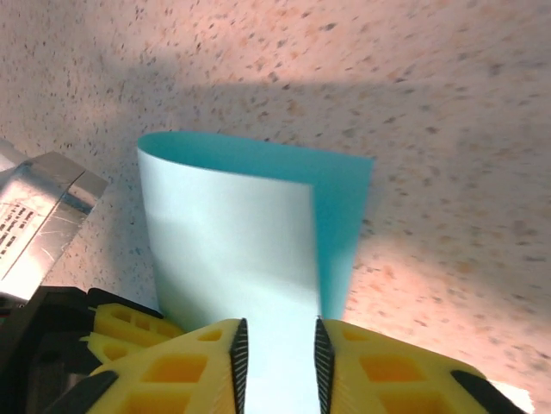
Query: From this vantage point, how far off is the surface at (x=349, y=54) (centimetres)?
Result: ~11.9 centimetres.
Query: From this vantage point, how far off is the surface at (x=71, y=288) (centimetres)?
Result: ~15.8 centimetres.
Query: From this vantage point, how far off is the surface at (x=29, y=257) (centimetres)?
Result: ~10.1 centimetres.
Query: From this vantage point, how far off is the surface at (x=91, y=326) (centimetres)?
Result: ~14.6 centimetres.
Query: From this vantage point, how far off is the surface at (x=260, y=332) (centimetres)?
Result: ~15.0 centimetres.
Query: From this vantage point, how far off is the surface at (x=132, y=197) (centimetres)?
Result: ~19.1 centimetres.
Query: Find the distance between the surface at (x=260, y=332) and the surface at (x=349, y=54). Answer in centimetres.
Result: ~11.9 centimetres.
